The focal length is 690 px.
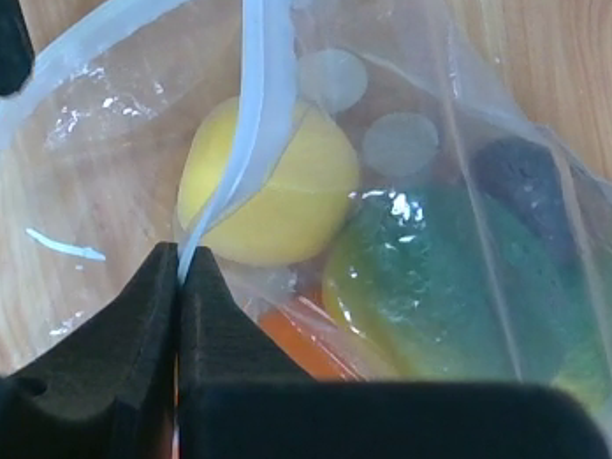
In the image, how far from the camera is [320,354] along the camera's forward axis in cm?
24.7

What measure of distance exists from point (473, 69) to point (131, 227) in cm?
14.9

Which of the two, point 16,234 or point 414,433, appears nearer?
point 414,433

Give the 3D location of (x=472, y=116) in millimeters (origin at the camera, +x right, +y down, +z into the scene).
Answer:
(63, -44, 272)

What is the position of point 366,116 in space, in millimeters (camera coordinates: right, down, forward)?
(23, -43, 264)

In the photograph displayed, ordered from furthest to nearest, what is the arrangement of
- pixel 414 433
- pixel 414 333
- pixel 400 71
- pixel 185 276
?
pixel 400 71 > pixel 414 333 > pixel 185 276 > pixel 414 433

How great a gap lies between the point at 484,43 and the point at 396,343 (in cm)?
12.0

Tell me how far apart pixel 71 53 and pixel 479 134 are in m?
0.159

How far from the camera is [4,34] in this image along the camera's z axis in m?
0.126

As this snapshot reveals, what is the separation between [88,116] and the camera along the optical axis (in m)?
0.255

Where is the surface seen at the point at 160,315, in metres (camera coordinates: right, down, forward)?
(-0.022, 0.013, 0.102)

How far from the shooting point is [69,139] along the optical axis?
0.257 m

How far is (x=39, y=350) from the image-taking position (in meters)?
0.290

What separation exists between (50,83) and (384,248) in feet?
0.454

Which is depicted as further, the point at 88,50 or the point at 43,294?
the point at 43,294

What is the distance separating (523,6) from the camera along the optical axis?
0.873ft

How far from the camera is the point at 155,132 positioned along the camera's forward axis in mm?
262

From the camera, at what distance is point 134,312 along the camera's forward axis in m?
0.103

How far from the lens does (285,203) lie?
0.790ft

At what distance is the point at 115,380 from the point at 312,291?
0.180 metres

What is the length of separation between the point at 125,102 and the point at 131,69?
0.013m

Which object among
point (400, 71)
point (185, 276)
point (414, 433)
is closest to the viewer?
point (414, 433)

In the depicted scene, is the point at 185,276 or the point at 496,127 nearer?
the point at 185,276
